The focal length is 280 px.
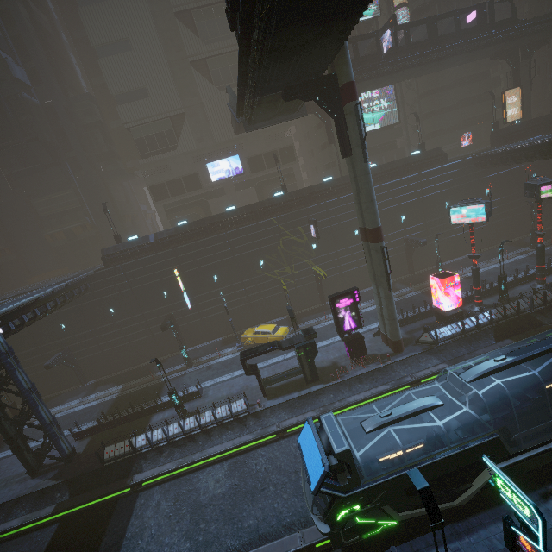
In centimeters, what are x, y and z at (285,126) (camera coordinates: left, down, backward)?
(-158, -2386, -4400)

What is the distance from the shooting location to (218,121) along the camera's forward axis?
4197 cm

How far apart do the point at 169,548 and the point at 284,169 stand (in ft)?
146

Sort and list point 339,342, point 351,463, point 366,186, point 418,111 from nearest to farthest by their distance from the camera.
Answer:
point 351,463 < point 366,186 < point 339,342 < point 418,111

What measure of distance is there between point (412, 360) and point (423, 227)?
793 inches

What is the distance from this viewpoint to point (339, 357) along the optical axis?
23.4 metres

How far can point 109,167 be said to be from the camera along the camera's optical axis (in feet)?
144

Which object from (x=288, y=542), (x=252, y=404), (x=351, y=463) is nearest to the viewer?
(x=351, y=463)

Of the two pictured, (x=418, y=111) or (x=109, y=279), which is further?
(x=418, y=111)

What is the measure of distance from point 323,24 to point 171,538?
84.6ft

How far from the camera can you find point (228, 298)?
1297 inches

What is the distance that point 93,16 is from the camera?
36.9 m

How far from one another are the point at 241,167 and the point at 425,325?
115 feet

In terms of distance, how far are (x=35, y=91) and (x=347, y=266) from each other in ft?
158

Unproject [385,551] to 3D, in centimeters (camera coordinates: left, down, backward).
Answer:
(-429, 1084, -1086)

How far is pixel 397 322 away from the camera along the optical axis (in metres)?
21.0

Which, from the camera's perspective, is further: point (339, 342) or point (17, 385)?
point (339, 342)

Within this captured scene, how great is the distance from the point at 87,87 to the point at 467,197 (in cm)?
6549

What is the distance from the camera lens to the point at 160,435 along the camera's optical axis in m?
20.0

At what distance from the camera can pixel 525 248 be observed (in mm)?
33000

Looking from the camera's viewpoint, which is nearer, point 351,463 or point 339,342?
point 351,463

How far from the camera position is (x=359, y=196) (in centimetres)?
1958

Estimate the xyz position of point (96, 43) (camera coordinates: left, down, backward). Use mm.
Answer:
(24495, -31661, -37594)
